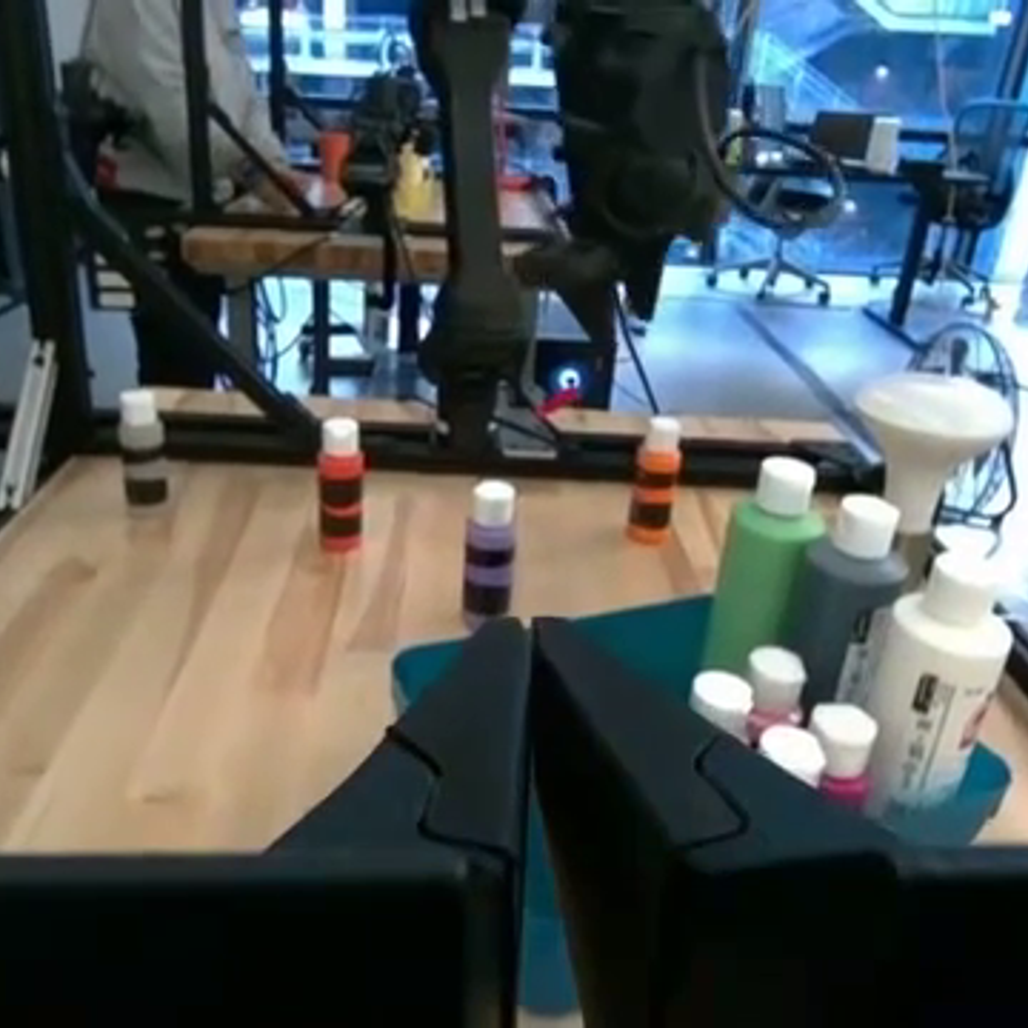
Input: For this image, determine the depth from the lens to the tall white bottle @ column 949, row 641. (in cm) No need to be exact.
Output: Roughly 39cm.
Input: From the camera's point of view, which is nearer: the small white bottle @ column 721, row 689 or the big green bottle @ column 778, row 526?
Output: Closer: the small white bottle
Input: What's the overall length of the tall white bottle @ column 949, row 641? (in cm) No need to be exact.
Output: I'd put the tall white bottle @ column 949, row 641 at 11cm.
